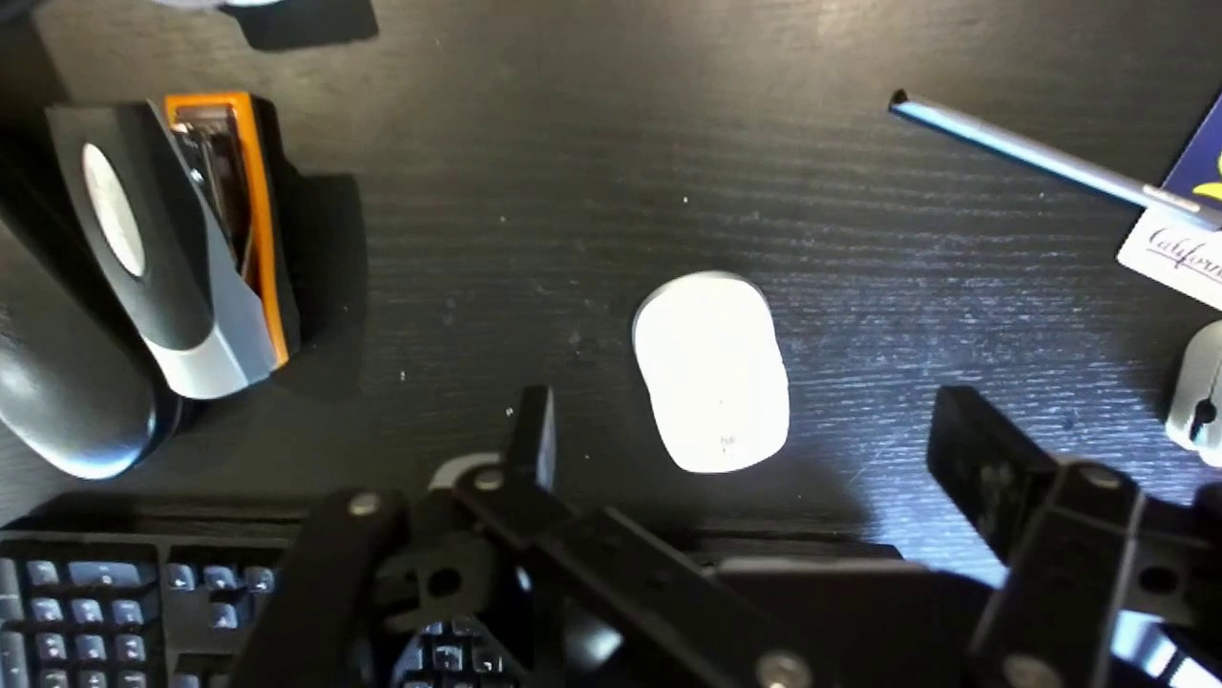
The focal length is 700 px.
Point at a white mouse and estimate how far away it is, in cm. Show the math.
Position in the image: (706, 347)
Edge pixels: (688, 275), (737, 469)
Span in pixels = sqrt((737 - 688)^2 + (469 - 275)^2) = 200 px
Real span ≈ 9.3 cm
Distance from the camera = focal length * real span / span in pixels = 700 * 9.3 / 200 = 32.6 cm
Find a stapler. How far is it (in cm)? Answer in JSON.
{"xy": [163, 165], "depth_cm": 23.8}
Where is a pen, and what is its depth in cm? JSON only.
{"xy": [943, 118], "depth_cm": 29.5}
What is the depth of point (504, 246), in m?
0.315
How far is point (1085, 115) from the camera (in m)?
0.297
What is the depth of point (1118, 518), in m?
0.105
